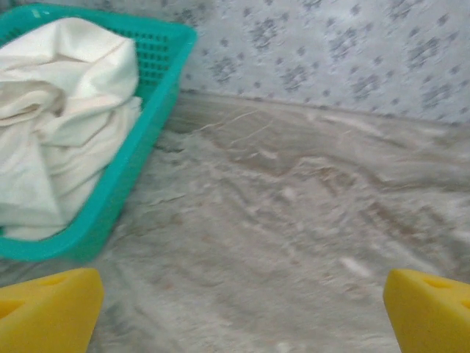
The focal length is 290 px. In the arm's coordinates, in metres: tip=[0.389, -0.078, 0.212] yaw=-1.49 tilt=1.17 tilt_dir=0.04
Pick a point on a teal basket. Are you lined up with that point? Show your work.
Teal basket: pixel (158, 110)
Where the gripper would land if lowered vertically: below the image
Offset right in the image ≈ -0.079 m
Offset up in the image ≈ 0.211 m
Image right, in the arm's axes = (cos(yaw), sin(yaw)) = (cos(-1.49), sin(-1.49)) = (0.081, -0.997)
Image up, in the arm's axes = (-sin(yaw), cos(yaw)) = (0.997, 0.081)
Move = offset right * image right + offset up * image up = -0.079 * (0.081, -0.997) + 0.211 * (0.997, 0.081) = (0.204, 0.096) m
Goal = tip + move = (0.389, -0.078) + (0.204, 0.096) = (0.593, 0.018) m
Distance to move = sqrt(0.204^2 + 0.096^2) = 0.225 m
Lined up (within 0.02 m)? 0.225 >= 0.02, so no
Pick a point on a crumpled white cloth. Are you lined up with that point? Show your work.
Crumpled white cloth: pixel (66, 110)
Where the gripper would land if lowered vertically: below the image
Offset right in the image ≈ -0.200 m
Offset up in the image ≈ 0.248 m
Image right, in the arm's axes = (cos(yaw), sin(yaw)) = (cos(-1.49), sin(-1.49)) = (0.081, -0.997)
Image up, in the arm's axes = (-sin(yaw), cos(yaw)) = (0.997, 0.081)
Move = offset right * image right + offset up * image up = -0.200 * (0.081, -0.997) + 0.248 * (0.997, 0.081) = (0.231, 0.219) m
Goal = tip + move = (0.389, -0.078) + (0.231, 0.219) = (0.620, 0.141) m
Distance to move = sqrt(0.231^2 + 0.219^2) = 0.318 m
Lined up (within 0.02 m)? 0.318 >= 0.02, so no
